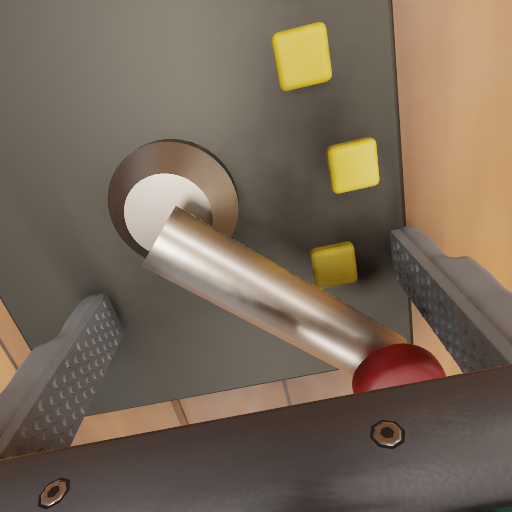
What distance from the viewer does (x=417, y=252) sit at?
0.12 metres

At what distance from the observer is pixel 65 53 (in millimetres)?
117

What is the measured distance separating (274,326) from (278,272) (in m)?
0.02

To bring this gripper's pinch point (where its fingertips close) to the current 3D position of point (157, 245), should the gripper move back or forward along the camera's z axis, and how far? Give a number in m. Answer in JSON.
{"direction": "back", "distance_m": 0.051}

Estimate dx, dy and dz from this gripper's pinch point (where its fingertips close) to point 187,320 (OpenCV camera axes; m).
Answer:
(-0.025, 0.015, 0.007)

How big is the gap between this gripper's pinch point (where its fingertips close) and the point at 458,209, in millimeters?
87

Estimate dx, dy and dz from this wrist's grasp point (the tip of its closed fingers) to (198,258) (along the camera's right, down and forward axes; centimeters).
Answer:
(-1.3, -1.0, -4.8)

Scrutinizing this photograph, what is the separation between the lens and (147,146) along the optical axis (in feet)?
0.40

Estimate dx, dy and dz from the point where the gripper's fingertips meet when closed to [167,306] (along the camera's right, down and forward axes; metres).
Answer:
(-0.033, 0.009, 0.004)

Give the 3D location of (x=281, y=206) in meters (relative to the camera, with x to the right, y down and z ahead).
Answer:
(0.009, -0.018, 0.139)

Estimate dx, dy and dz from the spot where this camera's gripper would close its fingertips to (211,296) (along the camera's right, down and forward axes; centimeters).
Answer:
(-1.0, 0.0, -4.2)

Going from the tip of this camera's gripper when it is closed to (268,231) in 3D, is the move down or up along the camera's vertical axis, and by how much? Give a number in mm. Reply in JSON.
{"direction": "up", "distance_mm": 20}

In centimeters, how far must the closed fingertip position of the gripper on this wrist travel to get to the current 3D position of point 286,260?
1.7

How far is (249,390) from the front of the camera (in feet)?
0.63

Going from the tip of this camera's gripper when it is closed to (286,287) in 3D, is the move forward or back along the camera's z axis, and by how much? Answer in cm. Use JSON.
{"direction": "back", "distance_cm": 4.1}

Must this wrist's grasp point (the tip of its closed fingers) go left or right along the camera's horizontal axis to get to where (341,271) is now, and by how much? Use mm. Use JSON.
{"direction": "right", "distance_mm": 34}

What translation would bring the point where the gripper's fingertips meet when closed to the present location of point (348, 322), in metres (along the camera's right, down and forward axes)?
(0.030, 0.009, -0.035)

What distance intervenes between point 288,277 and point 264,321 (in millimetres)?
15

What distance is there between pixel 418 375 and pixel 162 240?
0.08 m

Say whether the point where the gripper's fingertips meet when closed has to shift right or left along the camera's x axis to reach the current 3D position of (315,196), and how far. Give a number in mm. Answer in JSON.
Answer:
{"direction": "right", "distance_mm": 24}
